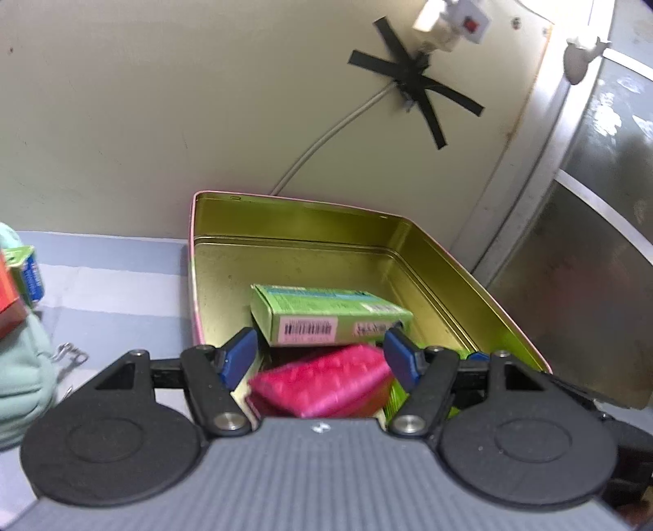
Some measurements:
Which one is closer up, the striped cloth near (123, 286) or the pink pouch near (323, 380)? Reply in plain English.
The nearer one is the pink pouch.

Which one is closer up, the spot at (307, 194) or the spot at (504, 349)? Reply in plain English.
The nearer one is the spot at (504, 349).

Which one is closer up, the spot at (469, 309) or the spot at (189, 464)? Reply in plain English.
The nearer one is the spot at (189, 464).

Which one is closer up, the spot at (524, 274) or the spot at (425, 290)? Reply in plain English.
The nearer one is the spot at (425, 290).

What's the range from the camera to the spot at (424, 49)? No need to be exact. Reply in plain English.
Estimated at 268 mm.

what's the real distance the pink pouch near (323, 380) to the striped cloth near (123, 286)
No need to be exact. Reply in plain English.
Straight line: 191 mm.

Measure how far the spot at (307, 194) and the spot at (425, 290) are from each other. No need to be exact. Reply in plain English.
Around 194 mm.

